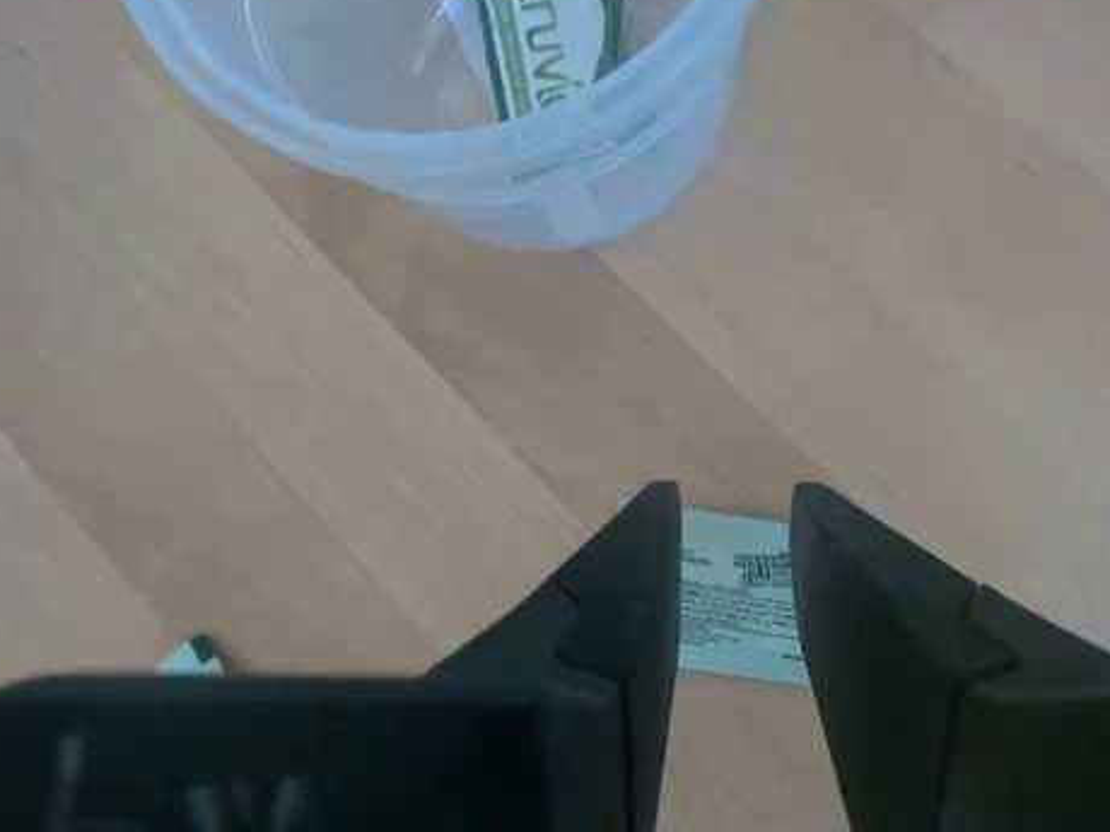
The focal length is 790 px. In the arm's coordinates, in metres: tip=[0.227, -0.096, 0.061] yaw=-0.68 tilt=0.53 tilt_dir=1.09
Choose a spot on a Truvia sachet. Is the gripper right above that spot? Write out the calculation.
Truvia sachet: at (541, 22)
Where the gripper would land: (734, 526)
Gap right in the picture ≈ -0.047 m
Gap up in the picture ≈ 0.124 m
Picture right, in the arm's axes = (cos(yaw), sin(yaw)) = (cos(-0.68), sin(-0.68)) = (0.778, -0.629)
Picture up, in the arm's axes = (-sin(yaw), cos(yaw)) = (0.629, 0.778)
Move = gap right · picture right + gap up · picture up = -0.047 · (0.778, -0.629) + 0.124 · (0.629, 0.778) = (0.041, 0.126) m
Target = tip + move = (0.227, -0.096) + (0.041, 0.126) = (0.268, 0.030) m
Length of the move = √(0.041² + 0.126²) = 0.133 m
Lined up (within 0.02 m)? 0.133 ≥ 0.02, so no
